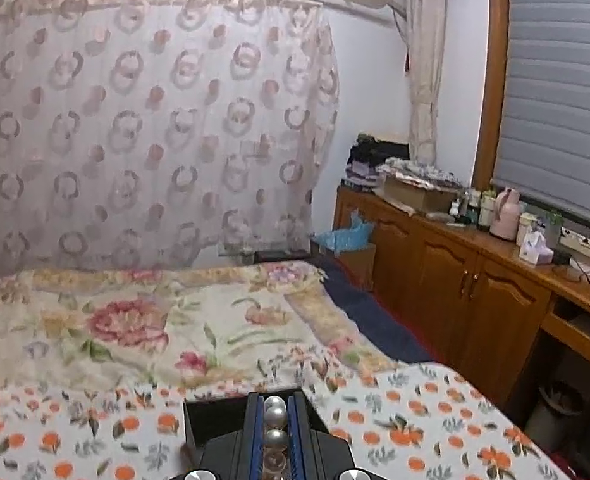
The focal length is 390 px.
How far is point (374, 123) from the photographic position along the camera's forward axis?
8.123 ft

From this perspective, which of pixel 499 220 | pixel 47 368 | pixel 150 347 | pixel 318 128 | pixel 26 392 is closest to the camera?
pixel 26 392

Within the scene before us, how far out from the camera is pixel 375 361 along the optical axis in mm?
1044

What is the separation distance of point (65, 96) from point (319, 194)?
1.622 metres

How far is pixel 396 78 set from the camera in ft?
8.014

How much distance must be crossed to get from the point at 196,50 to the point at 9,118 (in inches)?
41.42

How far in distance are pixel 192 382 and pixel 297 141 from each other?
1.710 m

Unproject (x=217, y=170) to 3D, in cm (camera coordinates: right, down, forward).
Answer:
(-43.3, -40.3, 215.6)

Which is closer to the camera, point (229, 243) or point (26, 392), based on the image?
point (26, 392)

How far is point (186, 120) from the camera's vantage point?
200.0 cm

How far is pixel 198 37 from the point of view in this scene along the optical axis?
188.2 centimetres

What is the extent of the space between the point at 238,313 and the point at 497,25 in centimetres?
204.9

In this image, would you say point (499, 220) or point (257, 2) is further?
point (257, 2)

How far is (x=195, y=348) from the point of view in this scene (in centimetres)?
101.7

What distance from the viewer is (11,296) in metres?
1.034

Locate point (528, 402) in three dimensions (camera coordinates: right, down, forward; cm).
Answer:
(109.9, 69.3, 144.5)

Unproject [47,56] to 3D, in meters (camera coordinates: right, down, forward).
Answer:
(-1.231, -1.014, 1.554)

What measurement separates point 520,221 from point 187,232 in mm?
1771

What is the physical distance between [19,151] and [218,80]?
3.715ft

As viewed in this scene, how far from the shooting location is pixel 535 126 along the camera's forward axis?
5.575 feet

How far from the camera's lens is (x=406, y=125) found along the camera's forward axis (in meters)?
2.546

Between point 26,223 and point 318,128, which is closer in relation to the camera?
point 26,223

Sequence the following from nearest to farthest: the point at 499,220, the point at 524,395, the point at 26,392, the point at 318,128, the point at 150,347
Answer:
the point at 26,392
the point at 150,347
the point at 524,395
the point at 499,220
the point at 318,128
